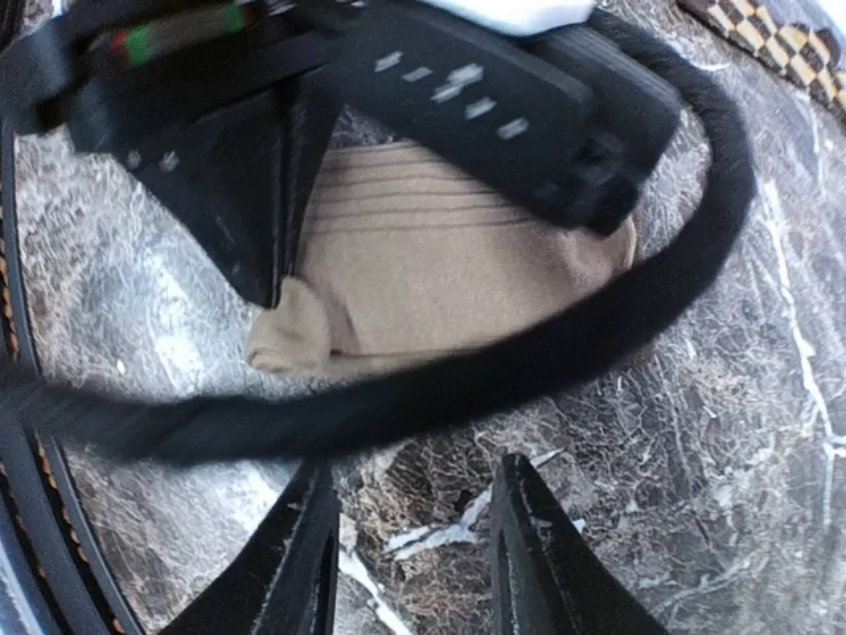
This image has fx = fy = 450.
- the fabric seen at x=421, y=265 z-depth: 165 mm
